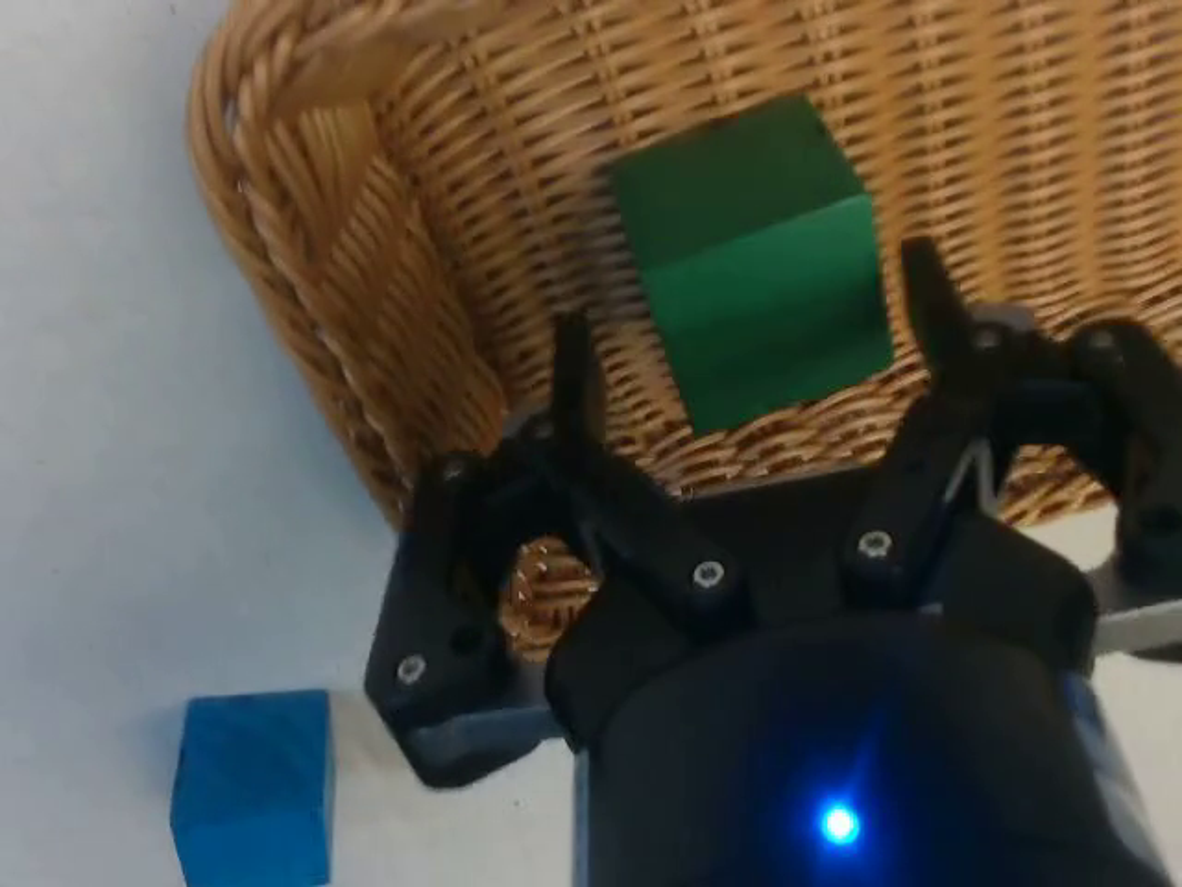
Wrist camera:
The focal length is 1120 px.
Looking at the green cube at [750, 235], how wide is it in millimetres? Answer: about 48 millimeters
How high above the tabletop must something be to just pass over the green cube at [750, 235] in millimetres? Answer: about 70 millimeters
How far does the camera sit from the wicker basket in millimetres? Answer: about 270 millimeters
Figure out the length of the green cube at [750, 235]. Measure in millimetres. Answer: about 69 millimeters
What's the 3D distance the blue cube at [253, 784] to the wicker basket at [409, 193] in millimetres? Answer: about 213 millimeters
